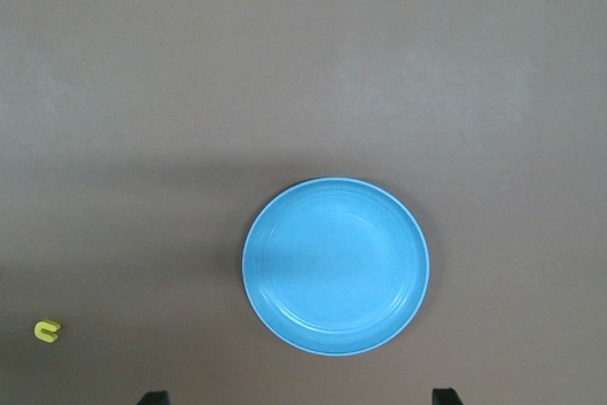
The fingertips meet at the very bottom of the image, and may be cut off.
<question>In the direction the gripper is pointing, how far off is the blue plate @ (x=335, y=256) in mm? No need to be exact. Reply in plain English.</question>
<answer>The forward distance from the fingertips along the approach axis to the blue plate is 322 mm.</answer>
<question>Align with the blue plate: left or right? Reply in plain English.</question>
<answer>In this image, the blue plate sits on the gripper's right.</answer>
